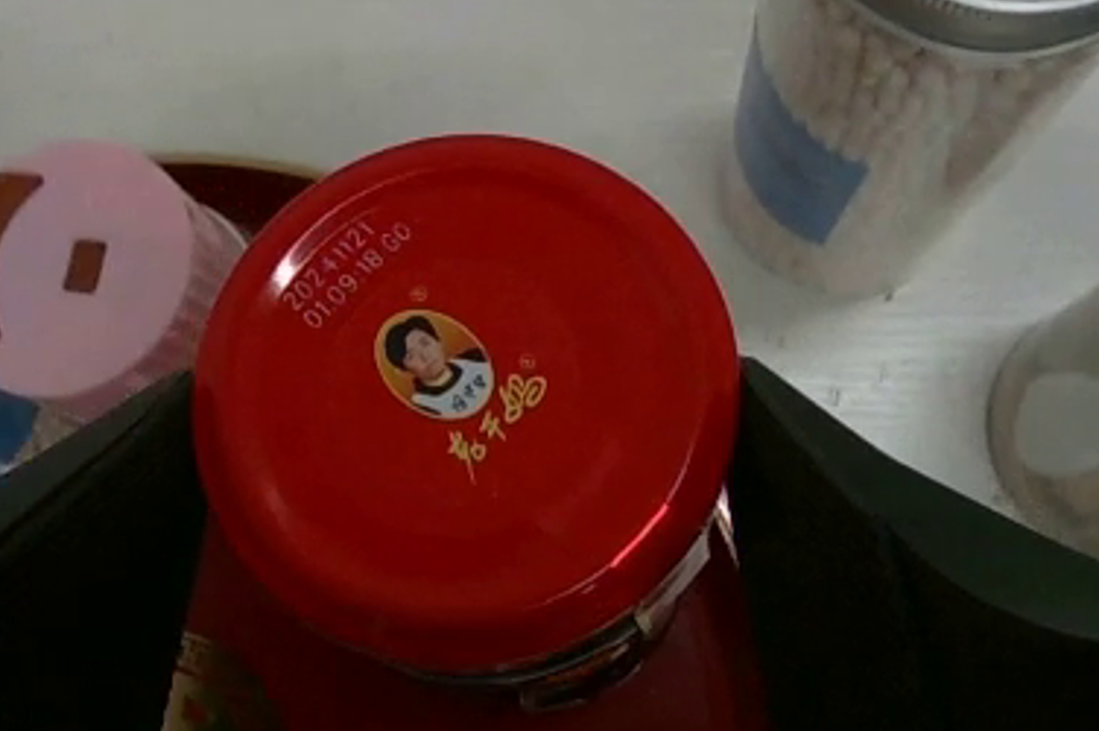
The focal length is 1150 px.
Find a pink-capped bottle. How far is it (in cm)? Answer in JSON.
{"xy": [86, 267], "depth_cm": 19.5}
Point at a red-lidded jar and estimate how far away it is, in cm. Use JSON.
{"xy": [472, 384], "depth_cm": 13.5}
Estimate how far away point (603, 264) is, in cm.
13.9
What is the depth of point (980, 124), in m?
0.188
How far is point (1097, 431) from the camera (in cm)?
22.7
